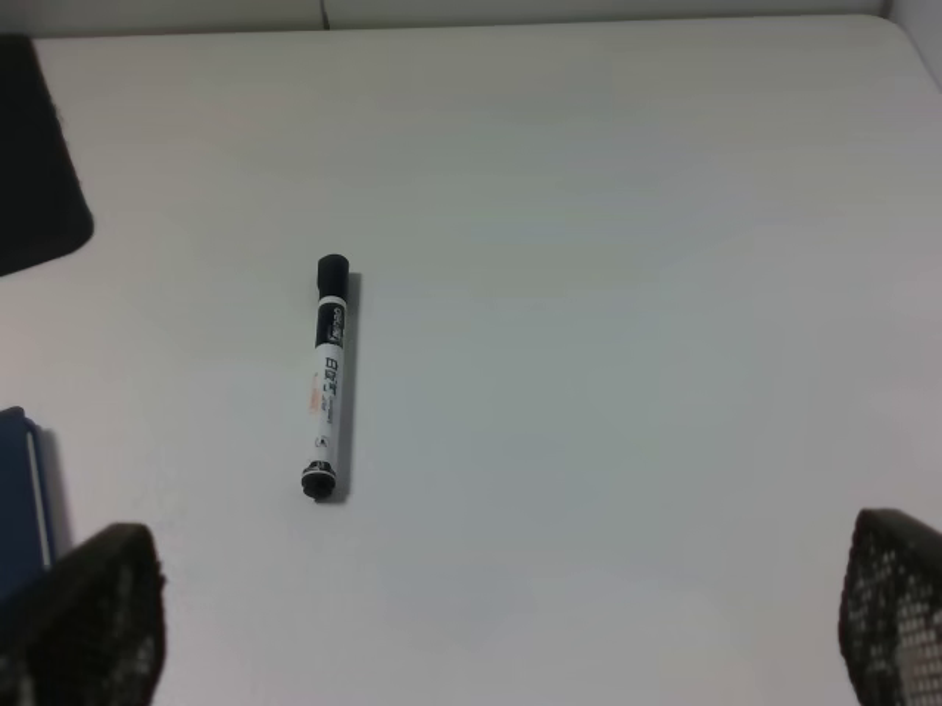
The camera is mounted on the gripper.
The off-center distance of the pen seen at column 328, row 378 from the gripper centerline is 7 cm to the left.
The gripper's remaining advance to be level with the pen seen at column 328, row 378 is 29 cm.
